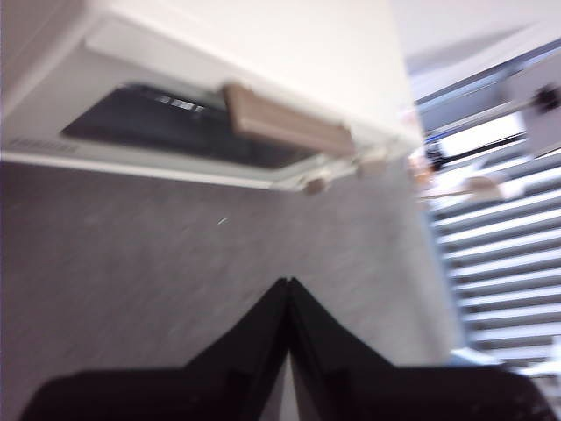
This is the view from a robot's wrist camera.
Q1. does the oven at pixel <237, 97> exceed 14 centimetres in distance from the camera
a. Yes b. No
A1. a. Yes

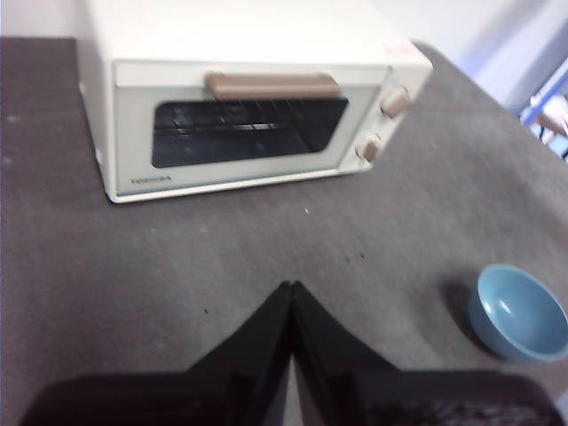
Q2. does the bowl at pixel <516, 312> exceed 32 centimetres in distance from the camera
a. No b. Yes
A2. b. Yes

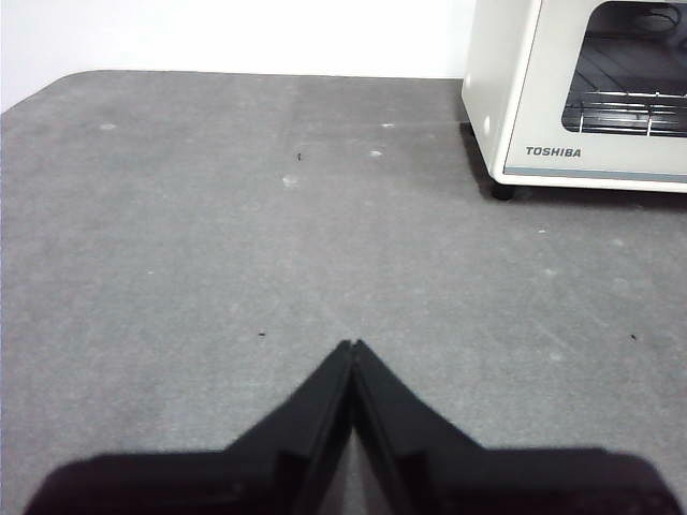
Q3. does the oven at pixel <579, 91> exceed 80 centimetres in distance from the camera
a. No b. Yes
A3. a. No

